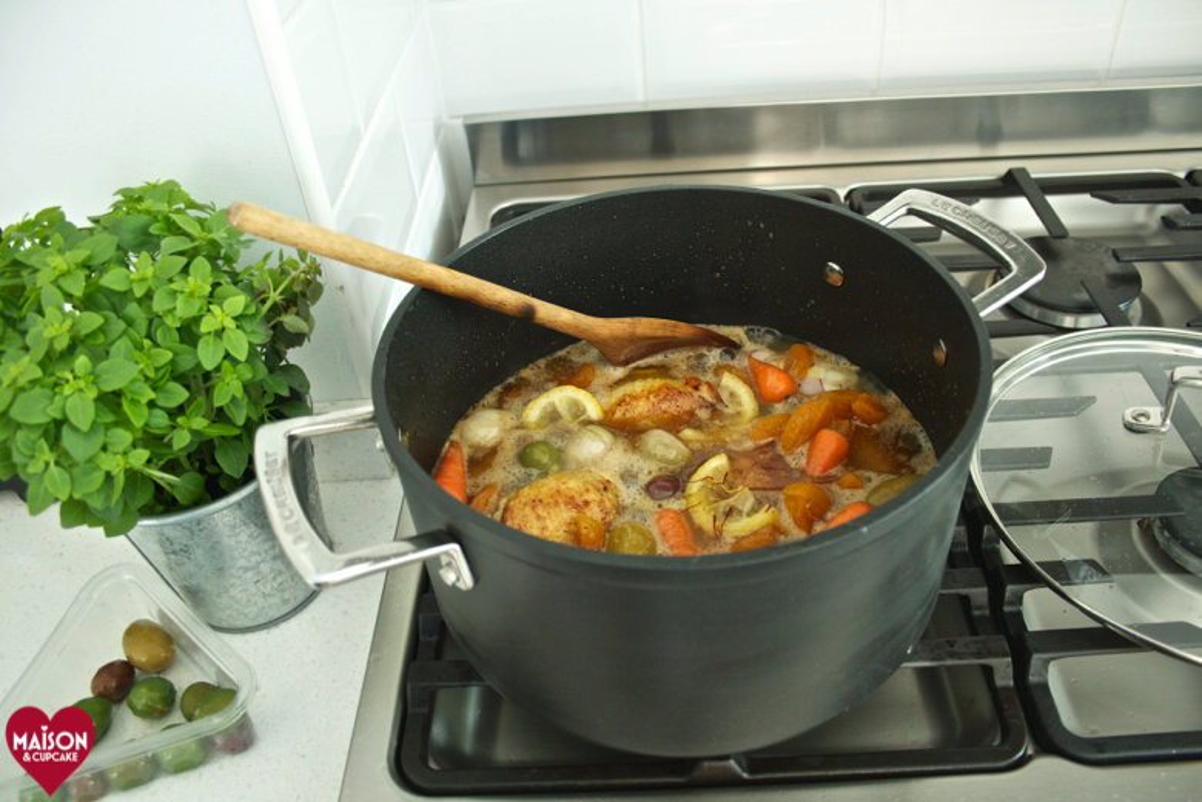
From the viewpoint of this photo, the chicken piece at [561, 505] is 22 inches away.
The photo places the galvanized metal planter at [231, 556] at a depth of 22 inches.
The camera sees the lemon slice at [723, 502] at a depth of 23 inches.
